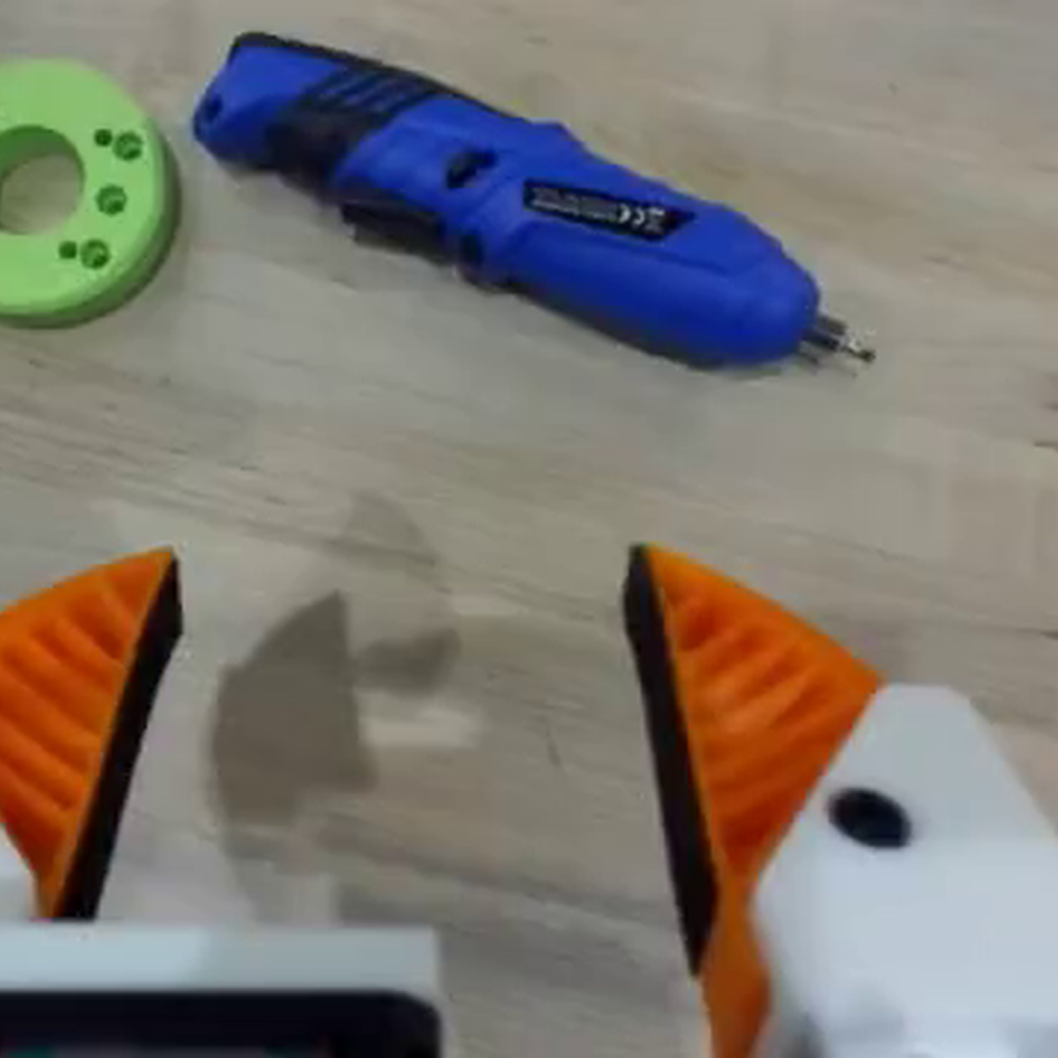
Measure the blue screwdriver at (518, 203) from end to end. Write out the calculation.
Physical span ≈ 22.2 cm
Edge pixels: (214, 82), (847, 335)
Apparent span = sqrt((847 - 214)^2 + (335 - 82)^2) = 682 px
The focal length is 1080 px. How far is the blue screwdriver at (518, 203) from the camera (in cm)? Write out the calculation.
Distance = focal length * physical span / apparent span = 1080 * 22.2 / 682 = 35.2 cm
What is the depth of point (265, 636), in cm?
35.1
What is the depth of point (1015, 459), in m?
0.354
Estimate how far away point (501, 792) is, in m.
0.343
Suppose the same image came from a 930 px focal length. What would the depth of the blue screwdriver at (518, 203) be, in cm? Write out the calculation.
Distance = focal length * physical span / apparent span = 930 * 22.2 / 682 = 30.3 cm
